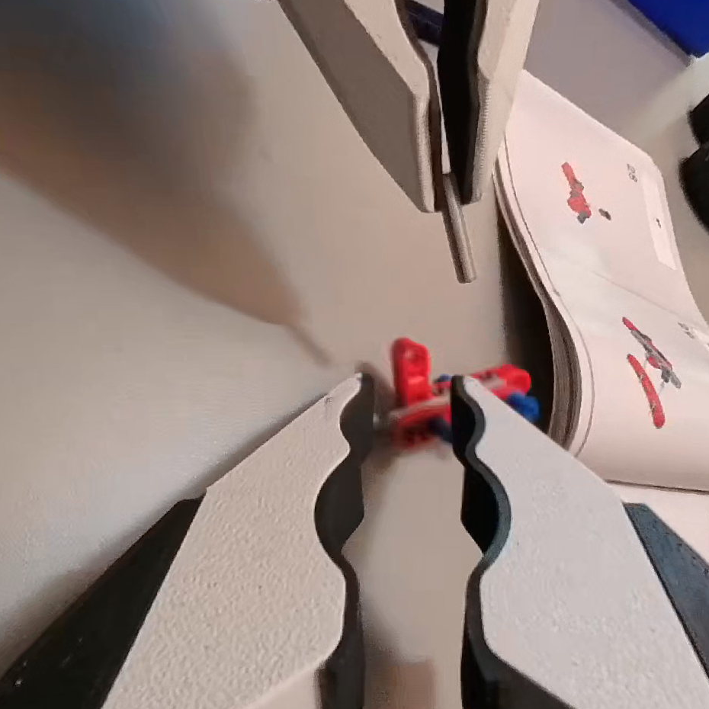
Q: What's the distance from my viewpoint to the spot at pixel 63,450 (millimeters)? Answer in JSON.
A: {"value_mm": 123}
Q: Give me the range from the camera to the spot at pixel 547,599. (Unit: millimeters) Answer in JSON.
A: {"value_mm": 72}
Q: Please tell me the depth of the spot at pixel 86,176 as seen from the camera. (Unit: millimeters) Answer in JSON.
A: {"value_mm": 151}
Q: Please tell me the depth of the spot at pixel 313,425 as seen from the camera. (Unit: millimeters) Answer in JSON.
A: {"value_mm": 112}
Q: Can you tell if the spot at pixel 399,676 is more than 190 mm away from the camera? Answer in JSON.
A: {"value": false}
